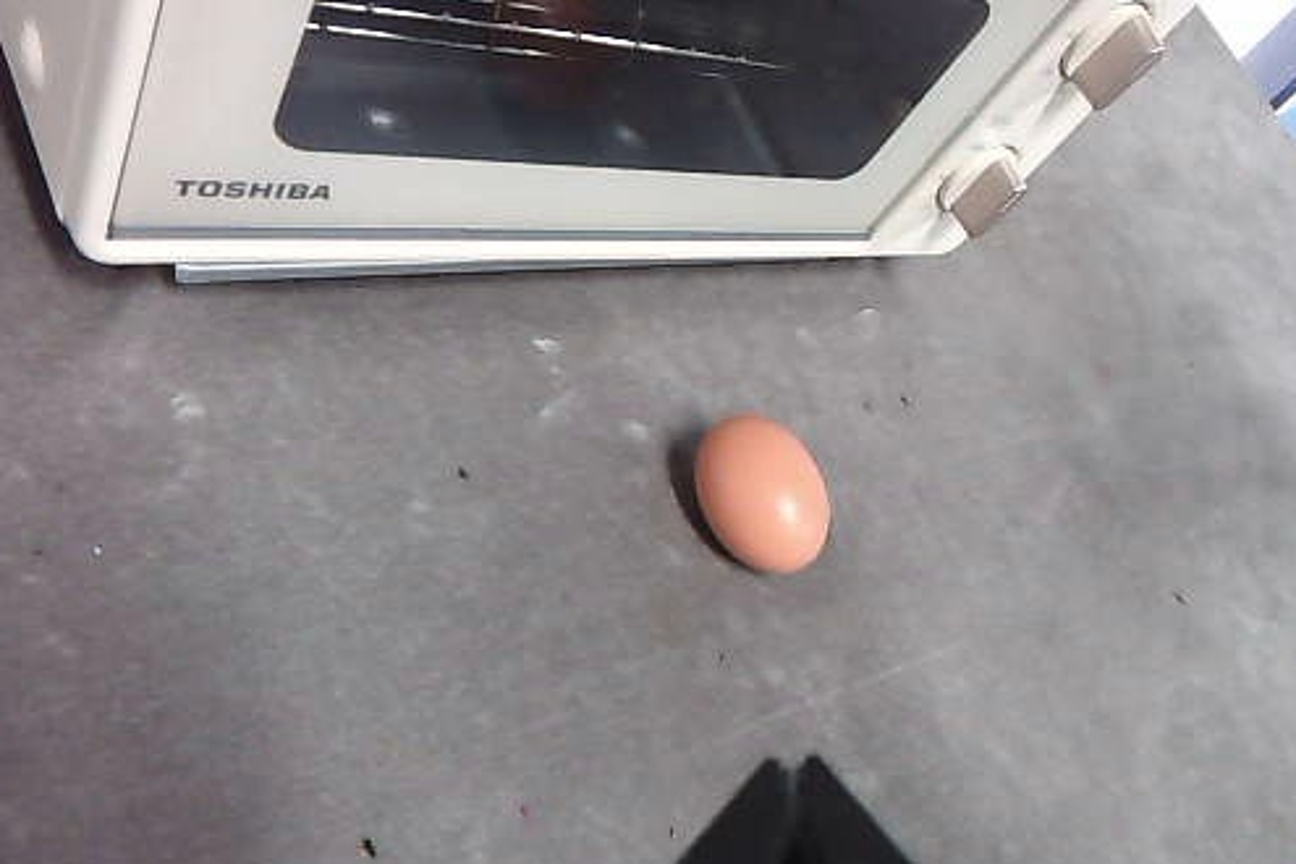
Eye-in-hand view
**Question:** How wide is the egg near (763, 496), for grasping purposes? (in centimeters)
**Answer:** 4.4 cm

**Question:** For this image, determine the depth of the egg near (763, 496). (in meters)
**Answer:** 0.404 m

